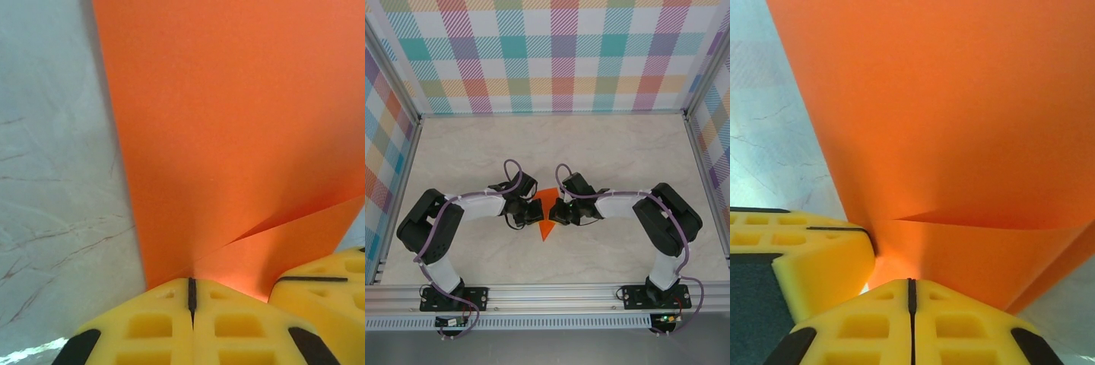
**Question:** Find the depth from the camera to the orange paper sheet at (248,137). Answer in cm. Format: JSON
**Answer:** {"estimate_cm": 8.4}

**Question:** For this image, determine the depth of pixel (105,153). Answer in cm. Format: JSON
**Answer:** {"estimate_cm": 6.7}

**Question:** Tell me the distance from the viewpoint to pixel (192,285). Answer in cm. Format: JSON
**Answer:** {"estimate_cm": 8.3}

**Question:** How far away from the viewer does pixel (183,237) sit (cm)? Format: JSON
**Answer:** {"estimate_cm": 8.6}

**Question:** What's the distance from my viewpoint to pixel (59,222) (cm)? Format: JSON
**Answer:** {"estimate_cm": 6.8}

